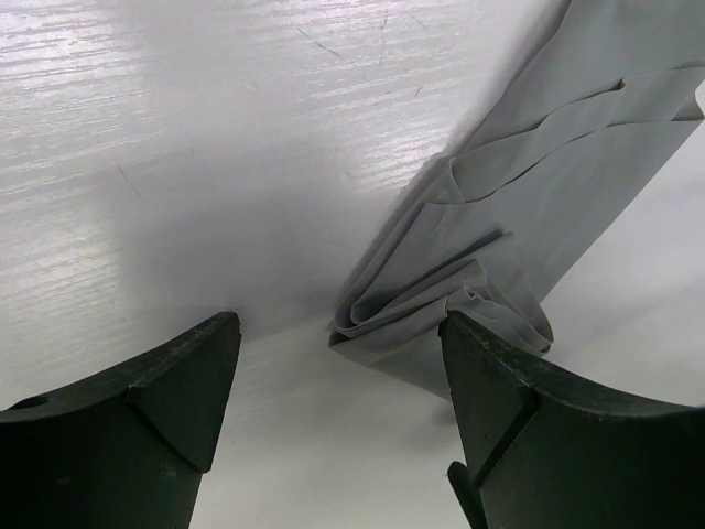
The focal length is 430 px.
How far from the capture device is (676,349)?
25.5 cm

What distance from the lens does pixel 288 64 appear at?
12.0 centimetres

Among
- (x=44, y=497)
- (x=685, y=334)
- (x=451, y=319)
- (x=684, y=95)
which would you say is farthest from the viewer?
(x=685, y=334)

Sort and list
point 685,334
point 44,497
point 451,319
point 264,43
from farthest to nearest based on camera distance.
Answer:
1. point 685,334
2. point 451,319
3. point 264,43
4. point 44,497

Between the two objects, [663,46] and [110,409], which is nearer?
[110,409]

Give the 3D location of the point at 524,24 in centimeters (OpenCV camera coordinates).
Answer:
(5.4, -7.9, 13.7)

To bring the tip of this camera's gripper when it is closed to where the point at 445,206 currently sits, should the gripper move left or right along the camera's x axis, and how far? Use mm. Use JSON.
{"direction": "right", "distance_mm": 37}

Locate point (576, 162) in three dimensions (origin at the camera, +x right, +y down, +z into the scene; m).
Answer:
(0.083, -0.041, 0.161)

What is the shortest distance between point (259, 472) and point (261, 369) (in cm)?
5.7

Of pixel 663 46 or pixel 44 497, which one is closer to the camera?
pixel 44 497

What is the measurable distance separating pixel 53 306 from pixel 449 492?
8.59 inches

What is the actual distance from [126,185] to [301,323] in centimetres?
7.4

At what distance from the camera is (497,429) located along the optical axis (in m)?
0.09

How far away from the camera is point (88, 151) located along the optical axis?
11.4 cm

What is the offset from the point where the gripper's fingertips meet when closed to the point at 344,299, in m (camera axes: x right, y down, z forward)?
(0.002, -0.006, 0.012)

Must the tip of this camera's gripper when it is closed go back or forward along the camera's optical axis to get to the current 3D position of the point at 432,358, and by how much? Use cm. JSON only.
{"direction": "forward", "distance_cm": 3.0}

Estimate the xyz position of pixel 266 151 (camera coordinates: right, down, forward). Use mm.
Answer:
(-27, -36, 129)

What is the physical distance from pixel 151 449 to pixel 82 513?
0.060 ft

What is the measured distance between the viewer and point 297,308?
15.8 cm

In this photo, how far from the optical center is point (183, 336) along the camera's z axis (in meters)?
0.12

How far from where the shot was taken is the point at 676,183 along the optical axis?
19.2cm

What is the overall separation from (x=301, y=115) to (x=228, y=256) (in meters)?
0.05

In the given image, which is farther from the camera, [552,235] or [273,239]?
[552,235]

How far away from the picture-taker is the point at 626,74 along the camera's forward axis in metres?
0.15

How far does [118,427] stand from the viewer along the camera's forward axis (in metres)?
0.07

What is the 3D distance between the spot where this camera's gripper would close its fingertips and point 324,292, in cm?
1.3

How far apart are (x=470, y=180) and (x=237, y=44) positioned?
0.09 m
